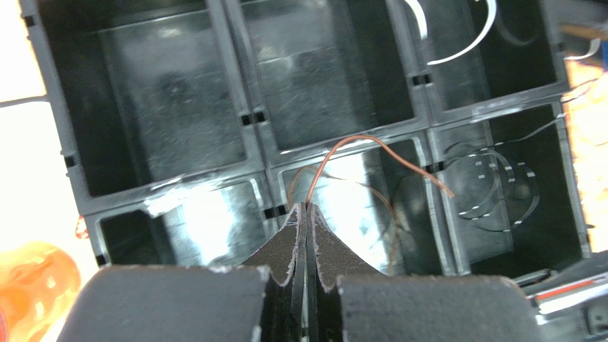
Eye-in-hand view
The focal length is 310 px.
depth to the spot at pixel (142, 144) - 26.9cm
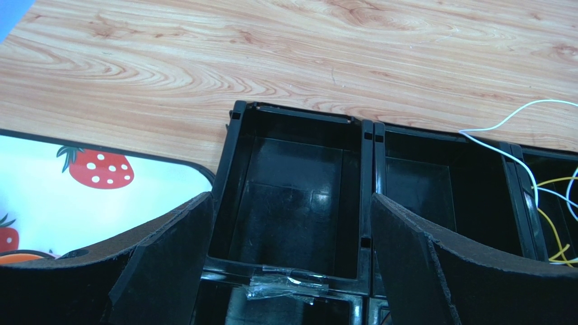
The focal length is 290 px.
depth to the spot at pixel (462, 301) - 6.8cm
